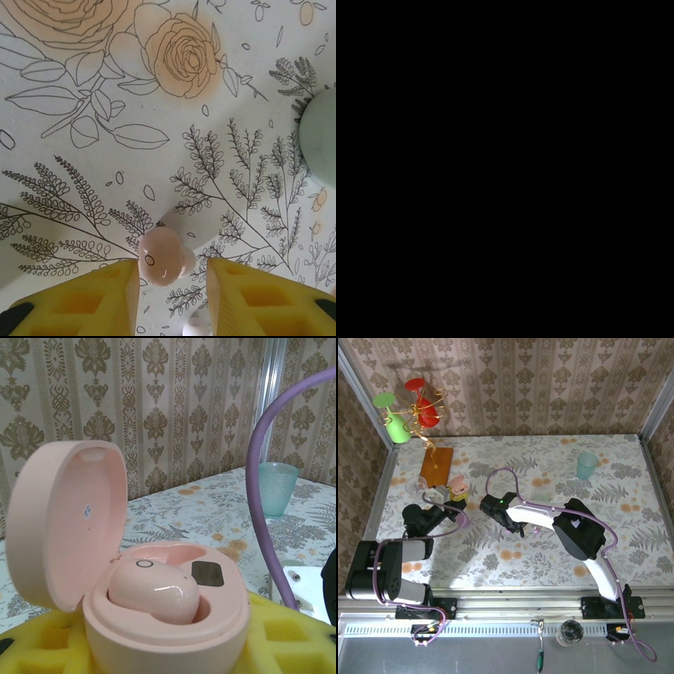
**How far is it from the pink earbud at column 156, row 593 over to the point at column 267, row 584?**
That's roughly 35.6 centimeters.

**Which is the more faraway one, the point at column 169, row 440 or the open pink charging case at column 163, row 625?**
The point at column 169, row 440, it's more distant.

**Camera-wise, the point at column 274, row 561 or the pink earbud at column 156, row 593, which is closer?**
The pink earbud at column 156, row 593 is closest.

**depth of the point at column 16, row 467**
I'd estimate 45.5 centimeters.

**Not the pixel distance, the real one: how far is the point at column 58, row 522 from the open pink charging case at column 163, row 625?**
roughly 3.4 centimeters

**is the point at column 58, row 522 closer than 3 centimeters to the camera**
No

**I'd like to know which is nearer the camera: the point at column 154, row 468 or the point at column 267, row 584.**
The point at column 267, row 584 is nearer the lens.

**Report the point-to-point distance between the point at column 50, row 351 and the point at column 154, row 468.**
It's about 31.6 centimeters.

